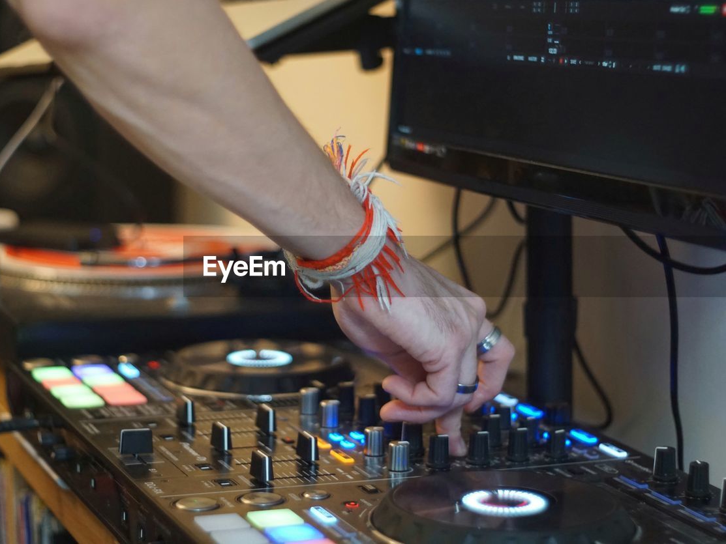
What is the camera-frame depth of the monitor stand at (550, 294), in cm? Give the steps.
Opposite edges: (549, 210), (549, 405)
Actual size across the view ≈ 15.8 cm
Size in the image = 405 - 210 = 195 px
Focal length ≈ 1860 px
Distance from the camera = focal length * actual size / size in the image = 1860 * 15.8 / 195 = 150.7 cm
